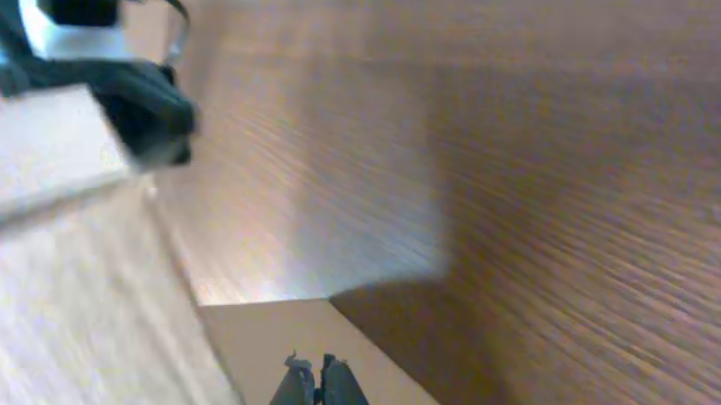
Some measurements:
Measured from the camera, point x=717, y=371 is 5.6 inches away.
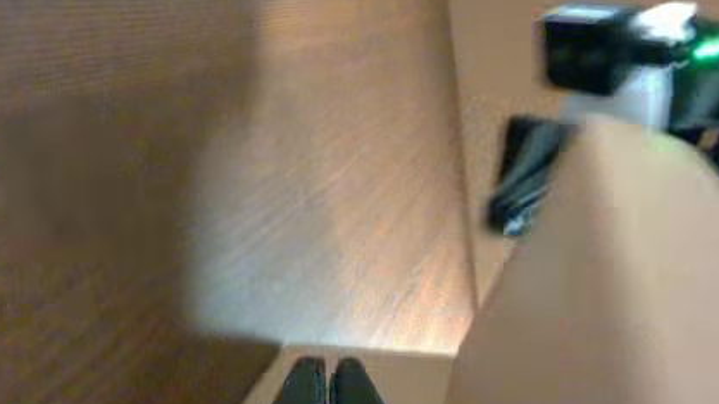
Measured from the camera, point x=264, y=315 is 11.9 inches away.
